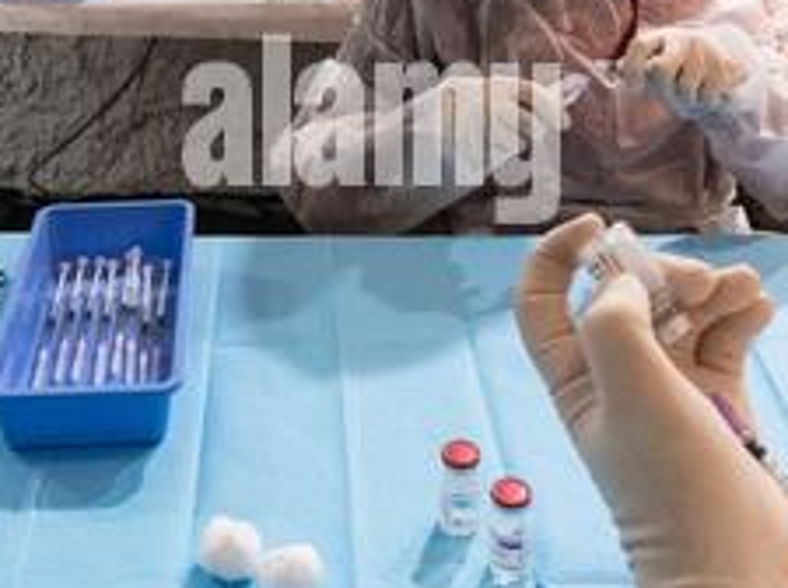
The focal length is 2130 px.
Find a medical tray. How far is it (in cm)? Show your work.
Location: (33, 327)
Edge pixels: (50, 446), (134, 204)
Apparent size = sqrt((134 - 50)**2 + (446 - 204)**2) = 256 px
Real size ~ 20.2 cm
Depth = focal length * real size / apparent size = 2130 * 20.2 / 256 = 168.1 cm
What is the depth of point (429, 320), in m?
1.85
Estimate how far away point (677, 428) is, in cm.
130.4
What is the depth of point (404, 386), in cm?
173.9
